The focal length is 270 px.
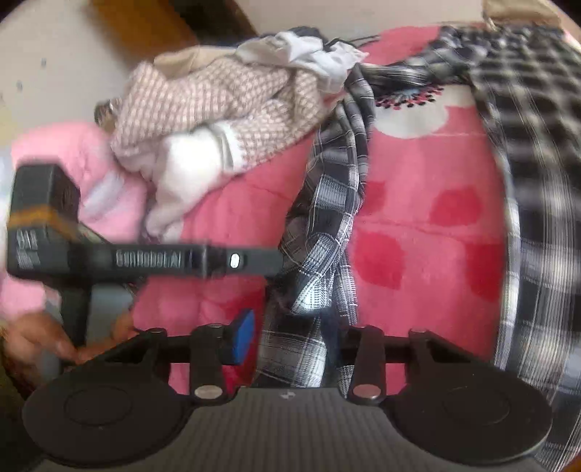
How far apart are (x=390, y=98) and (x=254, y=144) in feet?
0.692

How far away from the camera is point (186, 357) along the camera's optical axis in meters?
0.086

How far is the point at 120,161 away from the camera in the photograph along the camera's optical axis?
1.185 feet

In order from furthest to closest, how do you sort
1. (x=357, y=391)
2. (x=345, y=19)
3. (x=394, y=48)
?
(x=345, y=19) → (x=394, y=48) → (x=357, y=391)

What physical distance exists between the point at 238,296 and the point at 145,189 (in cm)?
33.5

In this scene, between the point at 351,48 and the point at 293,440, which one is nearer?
the point at 293,440

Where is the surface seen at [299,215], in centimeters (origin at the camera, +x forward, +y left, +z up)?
(23.6, -0.8, 2.9)

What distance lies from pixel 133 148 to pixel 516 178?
46.6 centimetres

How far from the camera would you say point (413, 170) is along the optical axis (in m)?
0.240

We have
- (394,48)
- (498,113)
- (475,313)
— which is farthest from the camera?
(394,48)

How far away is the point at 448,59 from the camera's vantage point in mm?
277

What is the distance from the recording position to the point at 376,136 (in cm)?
29.6

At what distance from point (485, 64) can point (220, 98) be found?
40.8cm

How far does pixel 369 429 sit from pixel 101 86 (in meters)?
2.576

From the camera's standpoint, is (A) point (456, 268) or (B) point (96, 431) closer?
(B) point (96, 431)

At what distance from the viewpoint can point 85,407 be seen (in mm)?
43

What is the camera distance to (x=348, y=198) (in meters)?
0.226

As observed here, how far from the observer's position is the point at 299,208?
24.0 centimetres

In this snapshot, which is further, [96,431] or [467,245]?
[467,245]

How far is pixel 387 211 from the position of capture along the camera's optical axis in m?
0.227

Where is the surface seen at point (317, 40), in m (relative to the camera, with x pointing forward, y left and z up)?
(0.368, -0.048, 0.365)

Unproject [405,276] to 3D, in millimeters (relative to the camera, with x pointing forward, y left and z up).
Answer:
(184, -85, -20)

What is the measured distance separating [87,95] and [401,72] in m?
2.382
